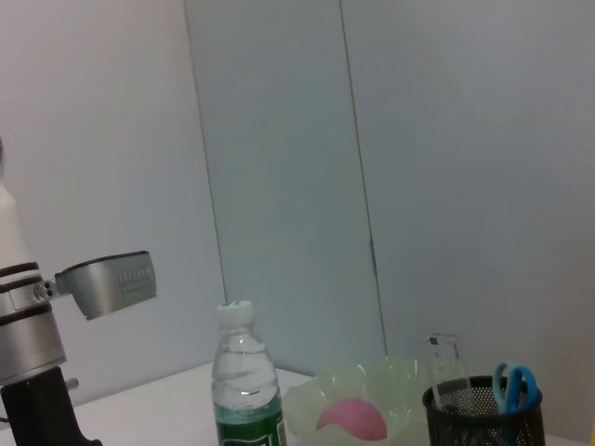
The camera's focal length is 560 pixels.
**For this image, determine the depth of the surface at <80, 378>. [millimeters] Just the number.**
869

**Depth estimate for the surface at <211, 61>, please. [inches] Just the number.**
37.5

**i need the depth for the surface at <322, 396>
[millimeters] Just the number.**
642

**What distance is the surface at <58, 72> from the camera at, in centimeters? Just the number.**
85.6

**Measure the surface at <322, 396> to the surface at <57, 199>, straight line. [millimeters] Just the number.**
500

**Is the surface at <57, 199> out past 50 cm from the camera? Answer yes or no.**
yes

